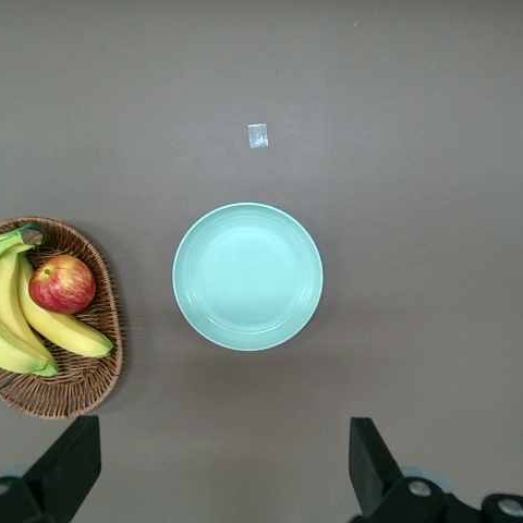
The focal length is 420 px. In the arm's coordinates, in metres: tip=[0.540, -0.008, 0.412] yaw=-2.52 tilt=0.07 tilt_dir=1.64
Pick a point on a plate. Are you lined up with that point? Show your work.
Plate: at (247, 264)
Where the gripper would land: (257, 266)
Error right in the picture ≈ -0.012 m
Error up in the picture ≈ 0.004 m
Picture right, in the arm's axes = (cos(yaw), sin(yaw)) = (cos(-2.52), sin(-2.52)) = (-0.813, -0.582)
Picture up, in the arm's axes = (-sin(yaw), cos(yaw)) = (0.582, -0.813)
Move = error right × picture right + error up × picture up = -0.012 × (-0.813, -0.582) + 0.004 × (0.582, -0.813) = (0.012, 0.004) m
Target = tip + move = (0.540, -0.008) + (0.012, 0.004) = (0.552, -0.004) m
Length of the move = √(0.012² + 0.004²) = 0.013 m
Lined up (within 0.02 m)? 0.013 < 0.02, so yes
